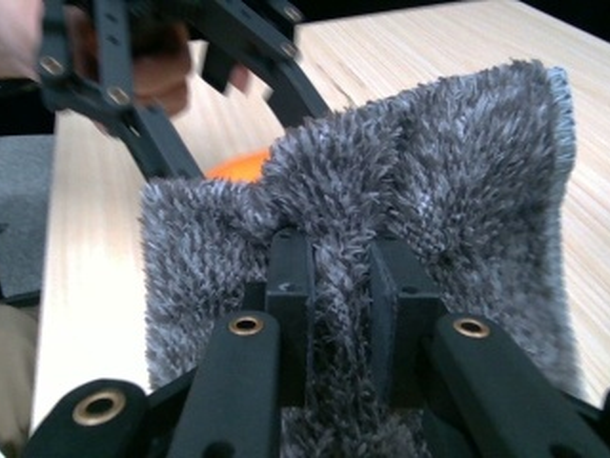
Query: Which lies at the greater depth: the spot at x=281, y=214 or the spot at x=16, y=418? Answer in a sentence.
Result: My answer is the spot at x=16, y=418.
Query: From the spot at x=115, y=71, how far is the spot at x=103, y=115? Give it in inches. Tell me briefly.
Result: Best guess: 0.6 inches.
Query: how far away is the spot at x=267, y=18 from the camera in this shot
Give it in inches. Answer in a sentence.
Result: I'd say 7.2 inches.
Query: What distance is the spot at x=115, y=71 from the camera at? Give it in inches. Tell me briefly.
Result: Approximately 5.5 inches.
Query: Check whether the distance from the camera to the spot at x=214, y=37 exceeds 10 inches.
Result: No.
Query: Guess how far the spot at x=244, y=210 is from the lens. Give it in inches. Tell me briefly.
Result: 3.4 inches from the camera.
